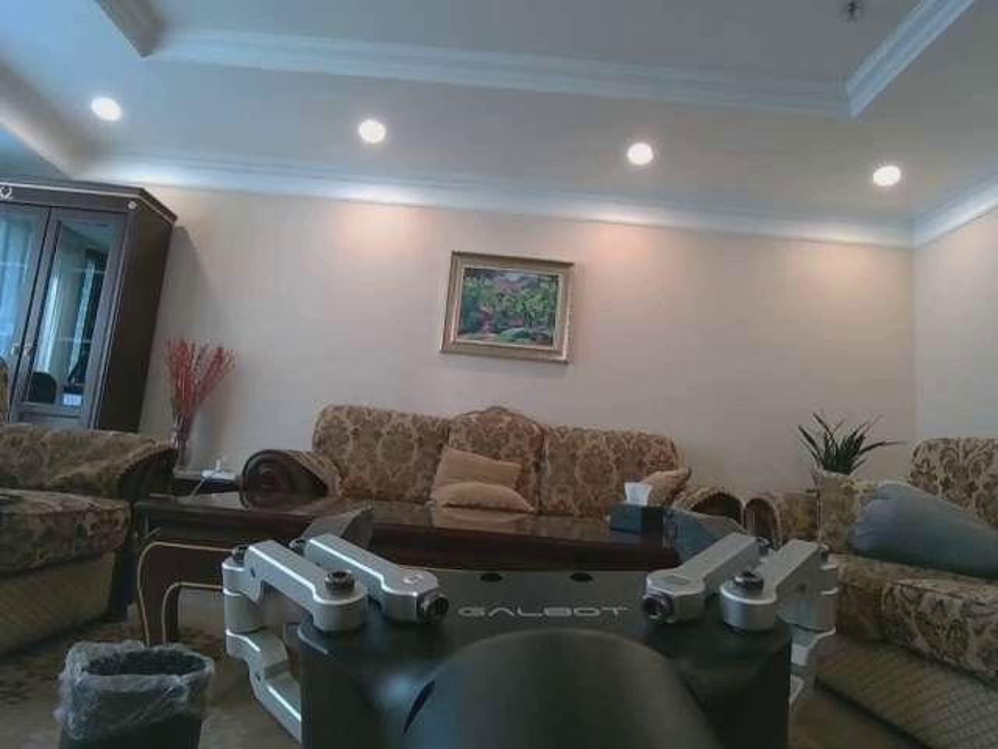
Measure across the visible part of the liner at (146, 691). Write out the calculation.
True span ≈ 23.6 cm
Edge pixels: (60, 691), (208, 691)
Span in the image = 208 - 60 = 148 px
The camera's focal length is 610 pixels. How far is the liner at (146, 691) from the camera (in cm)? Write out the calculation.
Distance = focal length * true span / span in the image = 610 * 23.6 / 148 = 97.3 cm
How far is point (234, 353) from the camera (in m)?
3.794
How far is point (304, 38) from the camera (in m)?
2.955
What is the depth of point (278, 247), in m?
3.910
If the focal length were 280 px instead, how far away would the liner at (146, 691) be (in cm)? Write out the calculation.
Distance = focal length * true span / span in the image = 280 * 23.6 / 148 = 44.6 cm
